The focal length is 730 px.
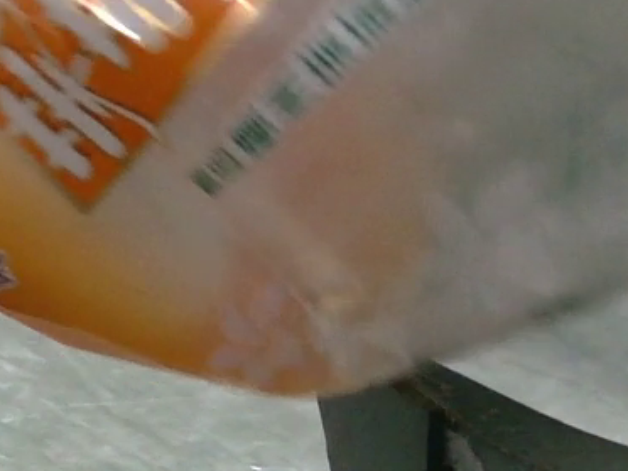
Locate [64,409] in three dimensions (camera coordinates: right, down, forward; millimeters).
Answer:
(-68, 48, 193)

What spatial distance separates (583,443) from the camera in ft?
0.278

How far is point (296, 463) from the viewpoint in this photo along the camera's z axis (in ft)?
0.636

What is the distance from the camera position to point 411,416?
9.4 centimetres

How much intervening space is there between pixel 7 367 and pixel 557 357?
0.135 metres

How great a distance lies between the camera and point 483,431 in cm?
8.6

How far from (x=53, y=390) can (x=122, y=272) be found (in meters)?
0.112

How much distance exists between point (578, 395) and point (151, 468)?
0.359 ft

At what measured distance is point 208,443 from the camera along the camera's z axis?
193 millimetres

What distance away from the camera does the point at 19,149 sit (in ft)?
0.287

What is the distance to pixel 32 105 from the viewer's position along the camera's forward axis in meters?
0.085

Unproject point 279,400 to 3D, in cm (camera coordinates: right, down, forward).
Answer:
(-0.9, 4.1, 18.3)

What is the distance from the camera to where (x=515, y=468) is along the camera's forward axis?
0.072m

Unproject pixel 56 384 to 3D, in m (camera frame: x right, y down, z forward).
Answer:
(-0.069, 0.040, 0.188)

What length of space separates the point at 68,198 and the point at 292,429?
11.4 centimetres

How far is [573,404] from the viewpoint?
0.175 meters
